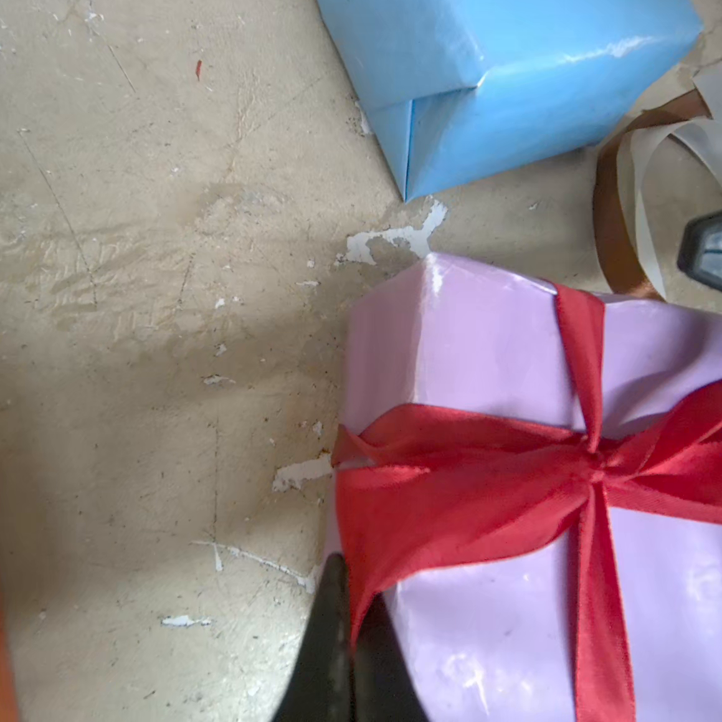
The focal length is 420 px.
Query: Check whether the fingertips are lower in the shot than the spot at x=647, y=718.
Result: no
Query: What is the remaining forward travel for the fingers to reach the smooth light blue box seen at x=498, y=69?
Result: about 115 millimetres
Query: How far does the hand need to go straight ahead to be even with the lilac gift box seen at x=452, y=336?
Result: about 51 millimetres
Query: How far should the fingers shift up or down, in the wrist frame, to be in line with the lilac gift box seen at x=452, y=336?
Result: 33 millimetres up
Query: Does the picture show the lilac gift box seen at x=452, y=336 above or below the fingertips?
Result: above
